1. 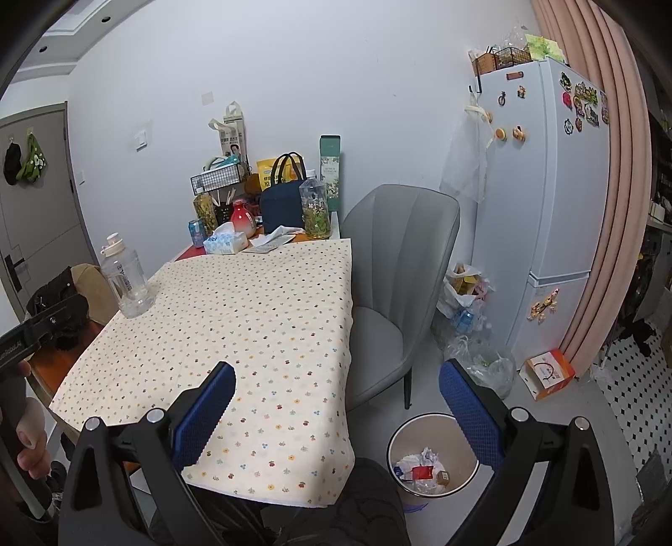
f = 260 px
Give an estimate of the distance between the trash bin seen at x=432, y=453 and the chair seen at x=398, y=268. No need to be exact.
~63 centimetres

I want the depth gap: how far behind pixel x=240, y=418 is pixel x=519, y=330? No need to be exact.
Pixel x=519, y=330 is farther by 61 centimetres.

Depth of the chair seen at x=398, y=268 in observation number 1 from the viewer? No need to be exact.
Roughly 85 centimetres.

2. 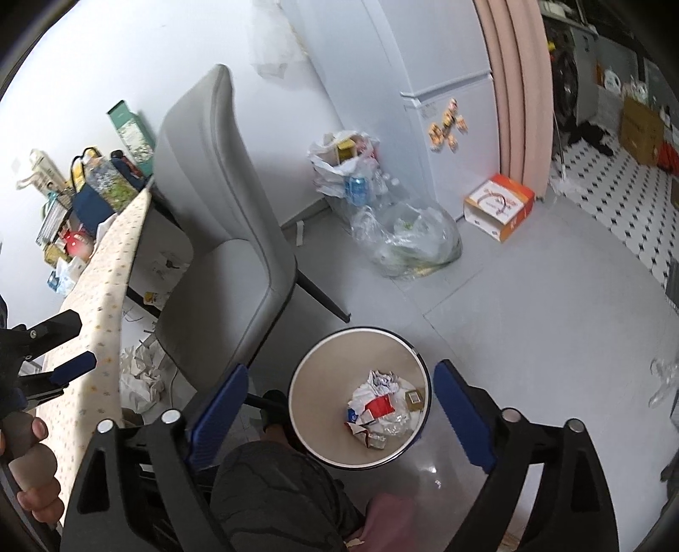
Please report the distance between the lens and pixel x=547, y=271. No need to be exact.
It's roughly 74 centimetres from the lens.

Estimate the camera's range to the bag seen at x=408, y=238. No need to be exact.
It's about 81 centimetres away.

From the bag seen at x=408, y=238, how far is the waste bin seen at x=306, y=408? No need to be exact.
Around 60 centimetres, point to point.

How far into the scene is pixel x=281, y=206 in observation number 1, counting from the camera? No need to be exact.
Maybe 88 centimetres.

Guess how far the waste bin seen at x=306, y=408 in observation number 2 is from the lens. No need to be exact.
Somewhere near 45 centimetres.

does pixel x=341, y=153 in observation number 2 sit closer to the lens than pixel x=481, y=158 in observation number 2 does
no

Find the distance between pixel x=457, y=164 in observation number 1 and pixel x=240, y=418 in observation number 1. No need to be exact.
Somewhere around 131 centimetres.

